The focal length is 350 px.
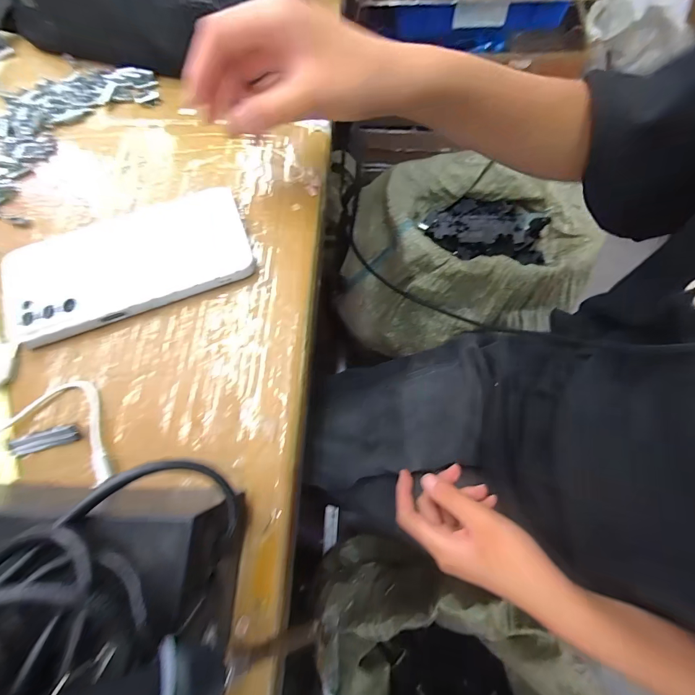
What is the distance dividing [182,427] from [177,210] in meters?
0.16

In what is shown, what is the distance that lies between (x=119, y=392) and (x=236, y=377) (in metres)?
0.07

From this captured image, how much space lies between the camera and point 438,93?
223mm

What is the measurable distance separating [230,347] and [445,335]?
38.5cm

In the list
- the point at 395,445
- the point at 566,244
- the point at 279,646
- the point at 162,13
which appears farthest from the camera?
the point at 566,244

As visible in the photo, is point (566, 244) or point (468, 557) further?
point (566, 244)

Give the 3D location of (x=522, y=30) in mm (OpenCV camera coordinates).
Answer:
(354, -638, 726)

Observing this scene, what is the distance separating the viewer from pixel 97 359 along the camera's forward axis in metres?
0.23

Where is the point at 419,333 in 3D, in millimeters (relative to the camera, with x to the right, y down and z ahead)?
(116, -21, 554)

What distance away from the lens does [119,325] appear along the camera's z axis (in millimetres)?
235

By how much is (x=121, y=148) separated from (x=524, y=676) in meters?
0.71

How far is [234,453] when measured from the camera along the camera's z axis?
205 mm

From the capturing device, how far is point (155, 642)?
0.395 feet

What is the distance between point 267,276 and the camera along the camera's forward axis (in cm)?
25.1

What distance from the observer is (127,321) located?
0.777 ft

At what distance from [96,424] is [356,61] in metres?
0.26

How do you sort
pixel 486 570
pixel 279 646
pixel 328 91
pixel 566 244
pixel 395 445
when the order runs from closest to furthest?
pixel 279 646 → pixel 328 91 → pixel 486 570 → pixel 395 445 → pixel 566 244

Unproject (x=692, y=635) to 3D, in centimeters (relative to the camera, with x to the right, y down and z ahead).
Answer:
(22.3, 18.7, 21.7)

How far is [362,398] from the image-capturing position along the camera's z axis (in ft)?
1.42

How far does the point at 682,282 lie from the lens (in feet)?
0.86

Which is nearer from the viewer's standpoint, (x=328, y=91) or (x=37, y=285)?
(x=328, y=91)

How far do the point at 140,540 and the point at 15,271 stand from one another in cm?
22.1
